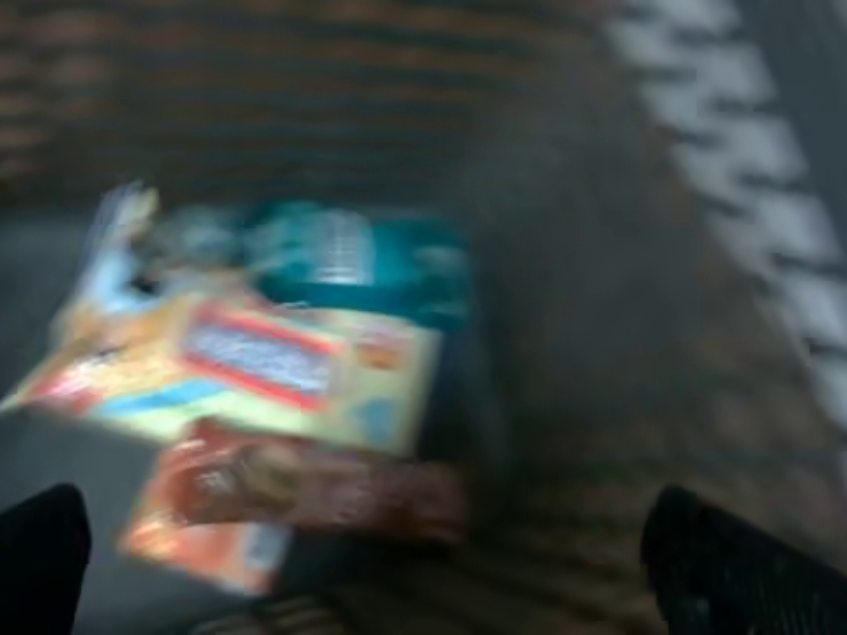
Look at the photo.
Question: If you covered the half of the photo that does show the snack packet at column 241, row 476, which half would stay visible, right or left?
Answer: right

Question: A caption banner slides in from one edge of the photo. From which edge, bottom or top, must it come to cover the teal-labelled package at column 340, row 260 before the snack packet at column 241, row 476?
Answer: top

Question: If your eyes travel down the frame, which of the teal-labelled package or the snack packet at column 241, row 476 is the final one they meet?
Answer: the snack packet

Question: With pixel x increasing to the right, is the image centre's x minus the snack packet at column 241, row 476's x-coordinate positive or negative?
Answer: positive

